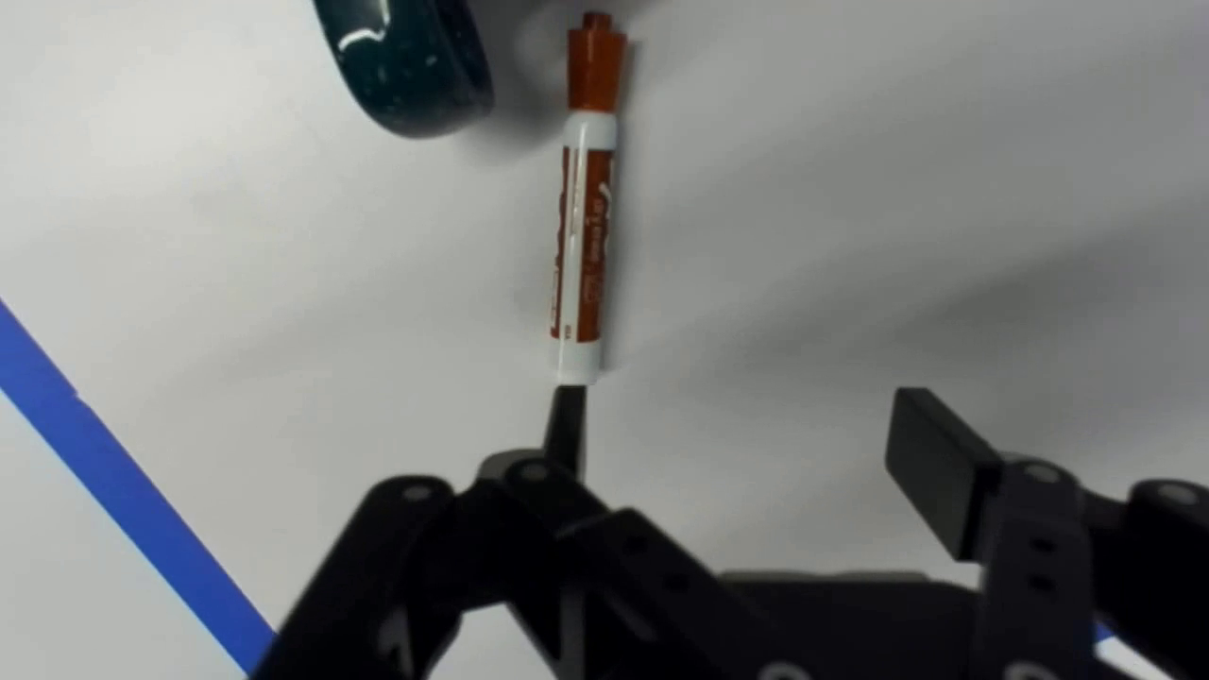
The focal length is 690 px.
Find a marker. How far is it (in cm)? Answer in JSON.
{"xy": [598, 43], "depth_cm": 21.5}
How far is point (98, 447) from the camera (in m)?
0.271
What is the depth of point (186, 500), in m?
0.280
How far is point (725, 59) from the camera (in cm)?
22.9
